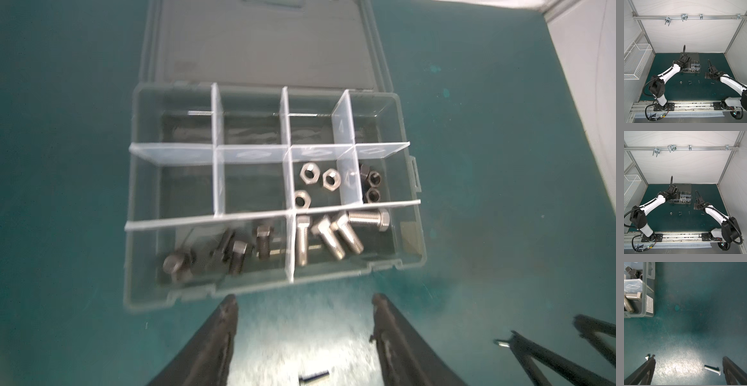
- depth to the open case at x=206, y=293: 19.5 centimeters
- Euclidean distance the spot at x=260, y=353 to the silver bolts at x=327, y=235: 13.9 centimeters
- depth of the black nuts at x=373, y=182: 29.3 centimeters
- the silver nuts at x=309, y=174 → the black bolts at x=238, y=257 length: 12.5 centimeters
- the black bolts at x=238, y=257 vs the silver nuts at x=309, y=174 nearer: The black bolts
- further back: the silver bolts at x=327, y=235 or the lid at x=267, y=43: The lid
